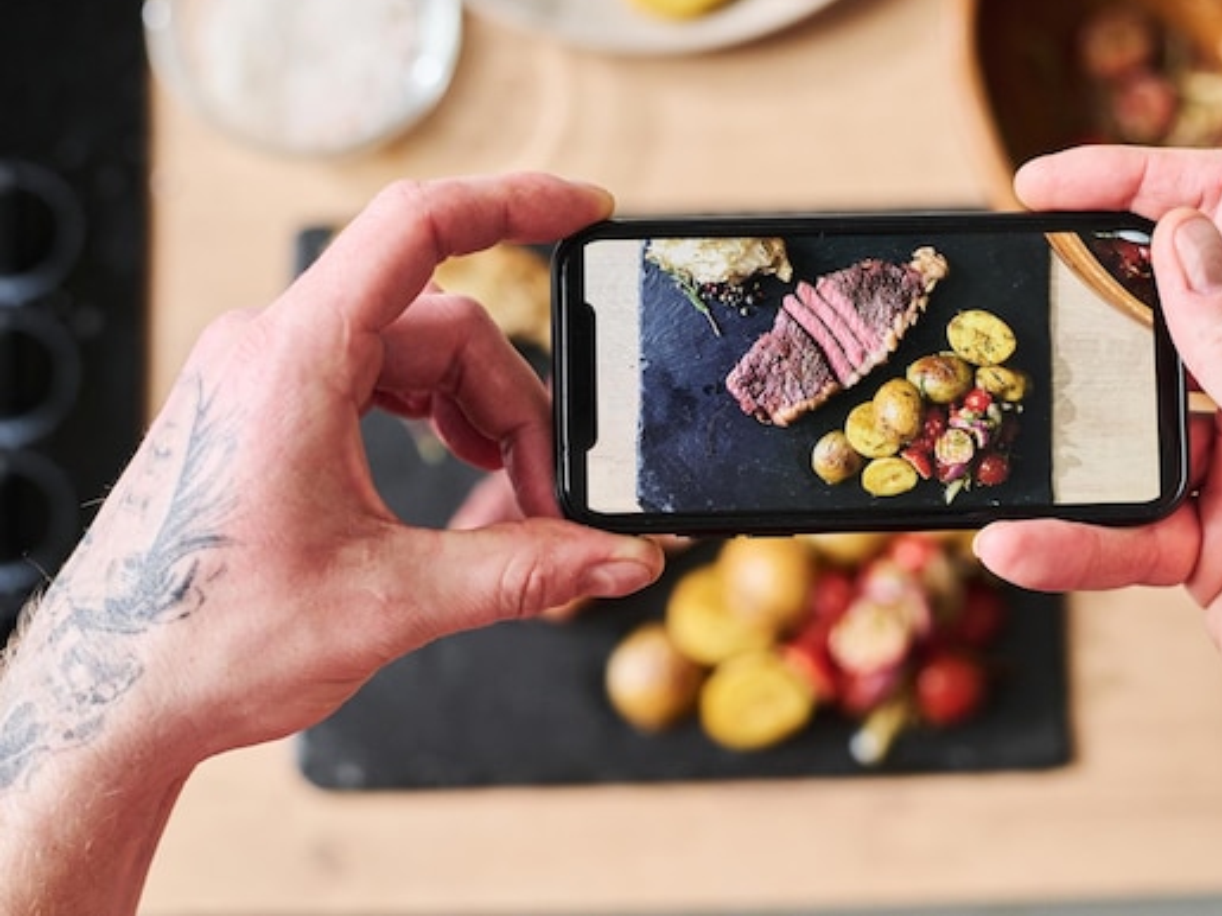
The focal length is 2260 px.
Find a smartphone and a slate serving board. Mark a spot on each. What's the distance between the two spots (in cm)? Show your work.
Smartphone: pixel (862, 373), depth ≈ 60.9 cm
Slate serving board: pixel (568, 708), depth ≈ 77.8 cm
Difference in the image plane ≈ 14.5 cm
Depth difference = 77.8 - 60.9 = 16.9 cm
Total distance = sqrt(difference in the image plane^2 + depth difference^2) = sqrt(14.5^2 + 16.9^2) = 22.3 cm
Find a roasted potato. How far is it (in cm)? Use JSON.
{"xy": [651, 679], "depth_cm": 76.1}
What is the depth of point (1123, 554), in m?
0.620
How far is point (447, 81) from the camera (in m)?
0.790
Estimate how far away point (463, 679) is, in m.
0.782
